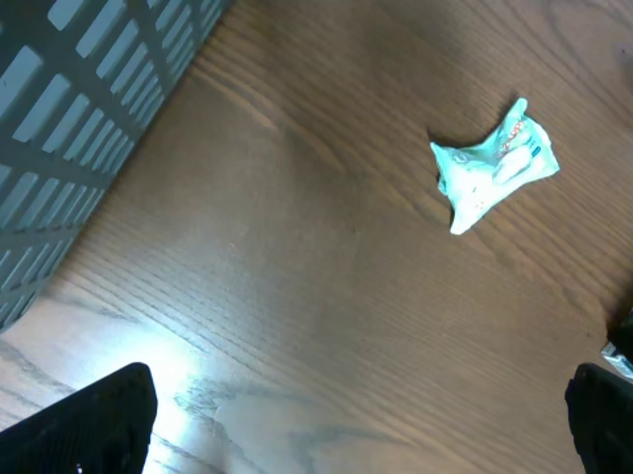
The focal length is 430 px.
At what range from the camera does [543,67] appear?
0.393 metres

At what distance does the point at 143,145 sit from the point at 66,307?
0.440 feet

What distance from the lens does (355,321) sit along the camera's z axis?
14.40 inches

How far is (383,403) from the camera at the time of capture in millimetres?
369

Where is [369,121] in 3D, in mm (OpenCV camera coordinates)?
(47, -100, 369)

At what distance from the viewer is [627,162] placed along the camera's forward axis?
0.405 m

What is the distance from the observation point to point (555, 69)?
395mm

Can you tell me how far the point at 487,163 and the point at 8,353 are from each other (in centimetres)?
39.7

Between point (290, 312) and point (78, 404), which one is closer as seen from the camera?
point (78, 404)

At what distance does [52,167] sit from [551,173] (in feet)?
1.227

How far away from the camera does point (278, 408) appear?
1.171 feet

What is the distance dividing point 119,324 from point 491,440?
338mm

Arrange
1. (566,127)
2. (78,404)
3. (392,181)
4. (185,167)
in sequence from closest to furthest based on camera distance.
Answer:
(78,404) < (185,167) < (392,181) < (566,127)

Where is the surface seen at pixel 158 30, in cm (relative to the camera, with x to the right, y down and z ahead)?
(-8.2, -10.8, 23.2)

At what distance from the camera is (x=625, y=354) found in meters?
0.366

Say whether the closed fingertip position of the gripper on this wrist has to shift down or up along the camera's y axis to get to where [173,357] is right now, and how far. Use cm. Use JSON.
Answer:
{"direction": "down", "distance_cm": 6.0}

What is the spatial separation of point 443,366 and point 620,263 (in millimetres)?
214

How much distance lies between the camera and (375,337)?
368mm

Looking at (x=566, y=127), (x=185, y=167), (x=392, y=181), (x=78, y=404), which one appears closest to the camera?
(x=78, y=404)

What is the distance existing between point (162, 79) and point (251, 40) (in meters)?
0.098

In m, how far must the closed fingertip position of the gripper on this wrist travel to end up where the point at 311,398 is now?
0.285

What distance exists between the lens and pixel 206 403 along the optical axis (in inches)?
13.75

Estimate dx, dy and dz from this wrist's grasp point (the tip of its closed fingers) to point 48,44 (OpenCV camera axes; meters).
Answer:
(-0.097, -0.098, 0.056)

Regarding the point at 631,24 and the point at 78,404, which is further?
the point at 631,24

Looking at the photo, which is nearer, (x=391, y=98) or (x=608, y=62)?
(x=391, y=98)

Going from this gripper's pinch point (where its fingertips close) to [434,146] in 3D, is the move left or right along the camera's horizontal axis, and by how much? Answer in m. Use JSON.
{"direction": "right", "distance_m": 0.095}

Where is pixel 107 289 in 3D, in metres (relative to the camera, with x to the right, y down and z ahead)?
(-0.157, 0.040, 0.340)
